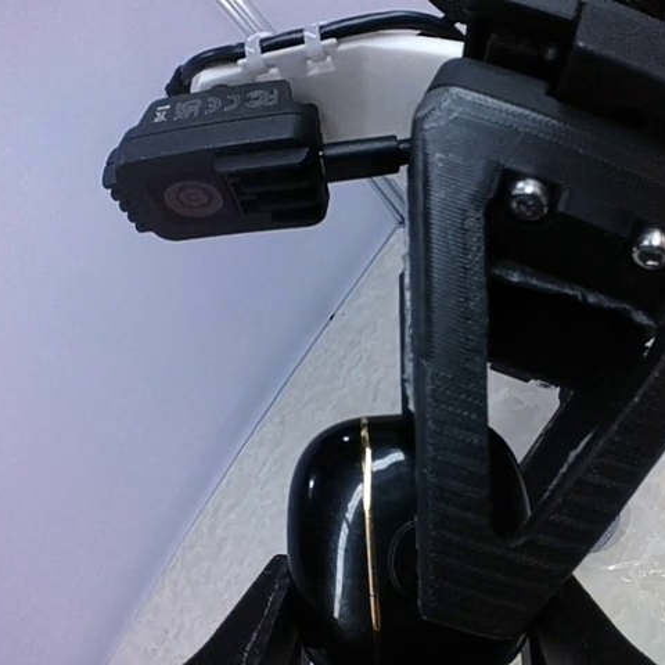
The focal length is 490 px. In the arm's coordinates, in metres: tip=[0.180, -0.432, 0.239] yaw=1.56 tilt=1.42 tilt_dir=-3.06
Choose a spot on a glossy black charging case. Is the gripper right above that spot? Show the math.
Glossy black charging case: at (344, 532)
Going straight down, the gripper lands at: (412, 575)
Offset right in the image ≈ 0.005 m, after correcting for the viewing angle (in raw pixels, the point is left of the landing spot)
Offset up in the image ≈ -0.005 m, after correcting for the viewing angle (in raw pixels, the point is above the landing spot)
Image right, in the arm's axes = (cos(yaw), sin(yaw)) = (cos(1.56), sin(1.56)) = (0.011, 1.000)
Image up, in the arm's axes = (-sin(yaw), cos(yaw)) = (-1.000, 0.011)
Move = offset right · image right + offset up · image up = 0.005 · (0.011, 1.000) + (-0.005) · (-1.000, 0.011) = (0.005, 0.005) m
New position = tip + move = (0.180, -0.432) + (0.005, 0.005) = (0.185, -0.427) m
Length of the move = √(0.005² + 0.005²) = 0.007 m
Lined up (within 0.02 m)? 0.007 < 0.02, so yes
